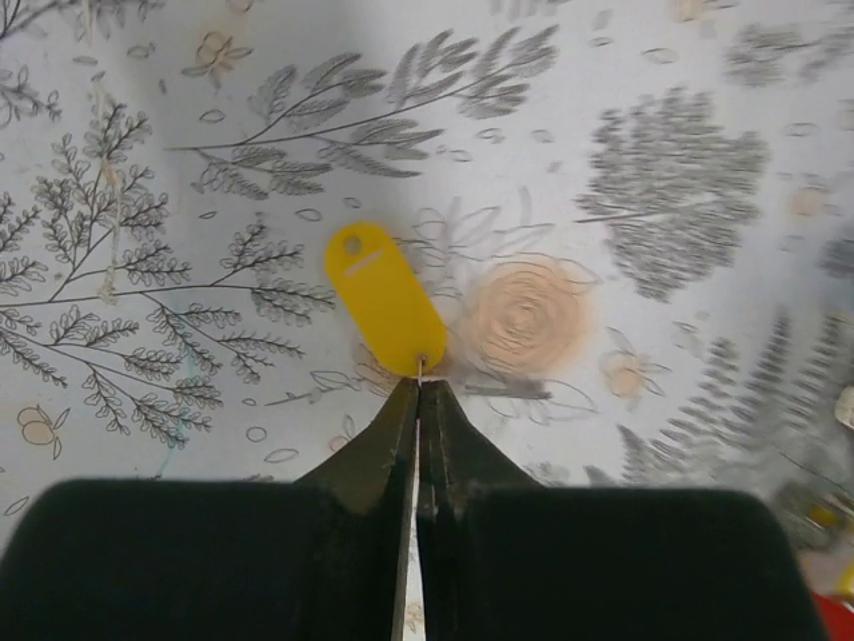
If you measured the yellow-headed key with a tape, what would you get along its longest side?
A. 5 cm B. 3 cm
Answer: A
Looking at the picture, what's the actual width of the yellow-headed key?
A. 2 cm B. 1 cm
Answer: A
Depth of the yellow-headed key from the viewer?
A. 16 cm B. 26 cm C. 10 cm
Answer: A
